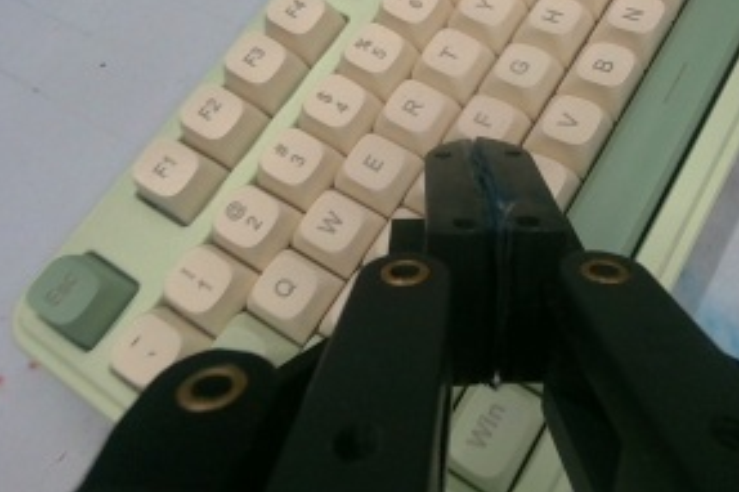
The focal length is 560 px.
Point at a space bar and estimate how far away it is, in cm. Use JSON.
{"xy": [614, 204], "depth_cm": 13.1}
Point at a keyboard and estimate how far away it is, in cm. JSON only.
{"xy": [580, 37], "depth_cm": 15.2}
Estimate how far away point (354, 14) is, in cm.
16.6
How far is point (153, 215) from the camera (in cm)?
14.9
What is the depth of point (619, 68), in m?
0.14
